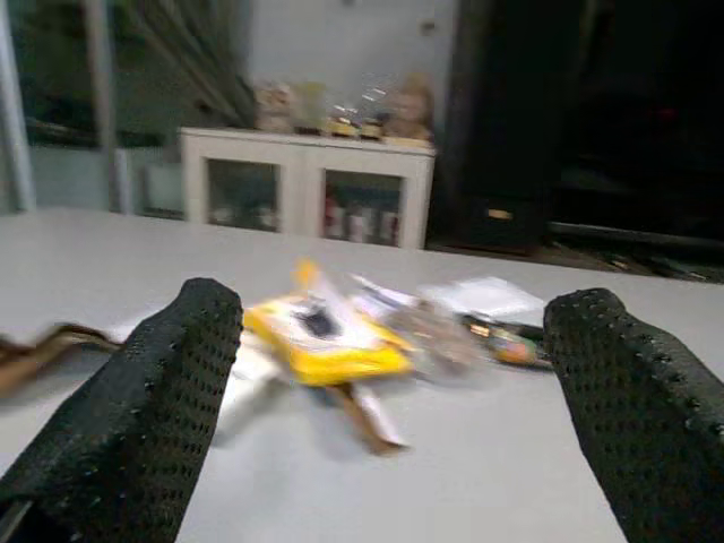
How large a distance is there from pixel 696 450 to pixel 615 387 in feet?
0.06

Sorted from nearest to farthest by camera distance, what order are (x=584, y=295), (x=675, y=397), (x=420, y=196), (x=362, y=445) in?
(x=675, y=397), (x=584, y=295), (x=362, y=445), (x=420, y=196)

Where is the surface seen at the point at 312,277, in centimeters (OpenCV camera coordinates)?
(-5.3, 1.1, 51.4)

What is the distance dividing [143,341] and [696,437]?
7.9 cm

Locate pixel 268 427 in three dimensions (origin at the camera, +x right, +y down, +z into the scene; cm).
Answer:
(-7.3, 12.8, 36.6)

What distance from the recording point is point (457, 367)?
0.44m

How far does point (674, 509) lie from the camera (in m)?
0.06

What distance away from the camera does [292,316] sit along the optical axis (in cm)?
49.2

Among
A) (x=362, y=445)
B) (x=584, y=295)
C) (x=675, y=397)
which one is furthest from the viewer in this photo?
(x=362, y=445)

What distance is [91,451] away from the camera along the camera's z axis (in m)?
0.05

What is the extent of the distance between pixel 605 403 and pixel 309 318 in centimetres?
41.7

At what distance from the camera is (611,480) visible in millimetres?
77

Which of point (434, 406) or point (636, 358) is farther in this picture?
point (434, 406)

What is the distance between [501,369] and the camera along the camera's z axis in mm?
478

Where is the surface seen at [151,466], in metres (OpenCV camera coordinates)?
(-0.028, 0.027, 0.061)

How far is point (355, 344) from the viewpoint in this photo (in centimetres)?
43.4

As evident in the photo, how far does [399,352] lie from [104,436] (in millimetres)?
382

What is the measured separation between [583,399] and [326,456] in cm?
28.4

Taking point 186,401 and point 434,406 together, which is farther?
point 434,406

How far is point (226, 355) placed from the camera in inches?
3.57

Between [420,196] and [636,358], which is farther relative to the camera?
[420,196]

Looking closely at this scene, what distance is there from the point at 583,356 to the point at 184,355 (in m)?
0.07

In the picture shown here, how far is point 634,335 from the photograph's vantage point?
7.6 cm
